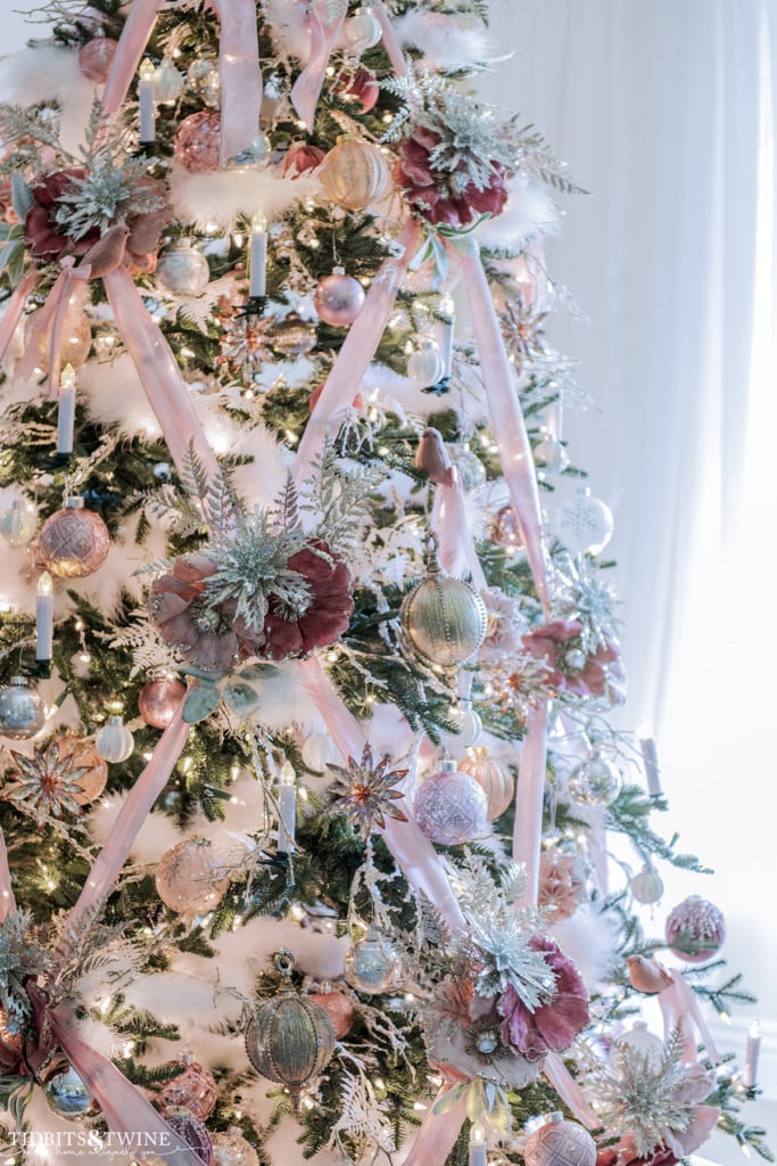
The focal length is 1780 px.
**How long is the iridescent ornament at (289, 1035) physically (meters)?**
Approximately 0.16 meters.

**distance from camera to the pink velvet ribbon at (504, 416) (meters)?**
Approximately 2.06 meters.

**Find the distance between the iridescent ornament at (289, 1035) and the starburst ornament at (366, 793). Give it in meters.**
Approximately 0.26 meters.

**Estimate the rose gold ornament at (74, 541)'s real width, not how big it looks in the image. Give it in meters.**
Approximately 0.08 meters.

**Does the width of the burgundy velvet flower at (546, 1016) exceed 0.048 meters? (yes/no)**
Yes.

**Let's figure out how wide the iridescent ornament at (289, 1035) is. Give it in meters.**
Approximately 0.09 meters.

